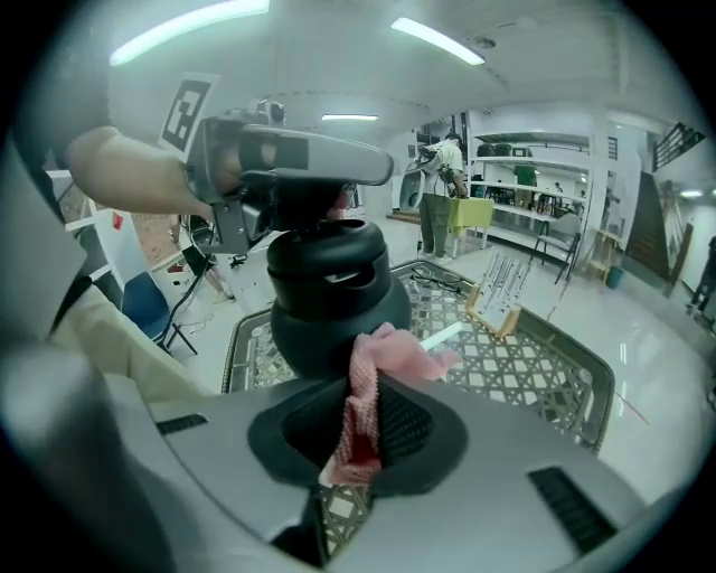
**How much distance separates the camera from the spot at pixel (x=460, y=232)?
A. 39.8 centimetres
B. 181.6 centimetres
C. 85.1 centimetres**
B

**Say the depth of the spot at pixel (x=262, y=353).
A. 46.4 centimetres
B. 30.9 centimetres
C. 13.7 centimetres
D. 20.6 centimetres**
B

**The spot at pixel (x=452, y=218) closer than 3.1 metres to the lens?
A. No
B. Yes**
B

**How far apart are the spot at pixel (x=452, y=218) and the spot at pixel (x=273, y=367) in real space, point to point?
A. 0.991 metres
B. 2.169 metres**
B

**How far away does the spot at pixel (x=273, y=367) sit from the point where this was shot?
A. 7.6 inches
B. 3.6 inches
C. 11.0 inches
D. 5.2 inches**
C

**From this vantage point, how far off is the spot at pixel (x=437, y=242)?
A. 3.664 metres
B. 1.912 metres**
B

